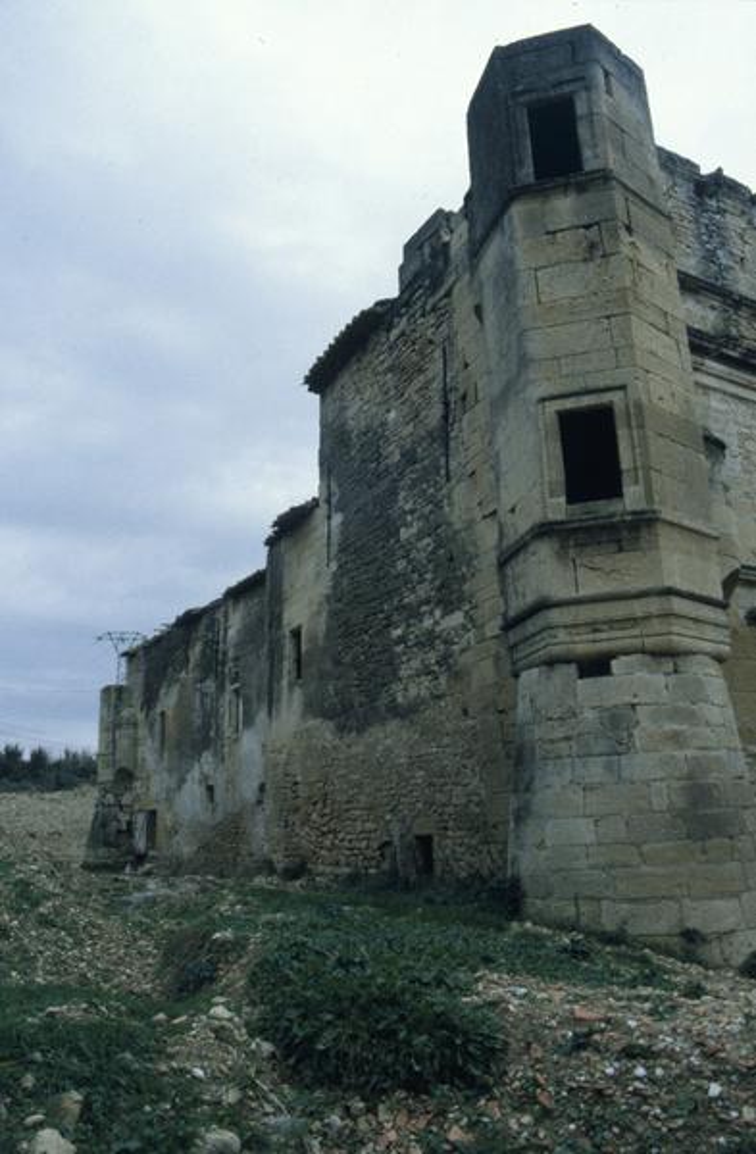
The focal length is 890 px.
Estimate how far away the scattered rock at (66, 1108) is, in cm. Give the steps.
Endpoints: (73, 1089), (58, 1128)
Physical span ~ 16.5 cm
Span in the image = sqrt((73 - 58)**2 + (1128 - 1089)**2) = 42 px
Depth = focal length * physical span / span in the image = 890 * 16.5 / 42 = 349.6 cm
